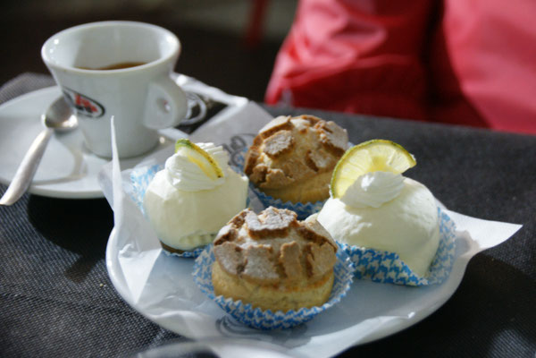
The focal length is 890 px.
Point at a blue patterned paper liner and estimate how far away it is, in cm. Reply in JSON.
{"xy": [269, 316], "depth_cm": 32.1}
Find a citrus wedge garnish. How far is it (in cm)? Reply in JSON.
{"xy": [369, 163], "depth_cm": 35.7}
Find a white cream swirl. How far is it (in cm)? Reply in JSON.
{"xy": [373, 190], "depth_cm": 34.7}
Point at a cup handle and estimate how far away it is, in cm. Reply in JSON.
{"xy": [164, 104], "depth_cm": 42.5}
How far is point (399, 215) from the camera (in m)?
0.35
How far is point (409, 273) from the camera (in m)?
0.34
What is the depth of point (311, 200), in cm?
38.9
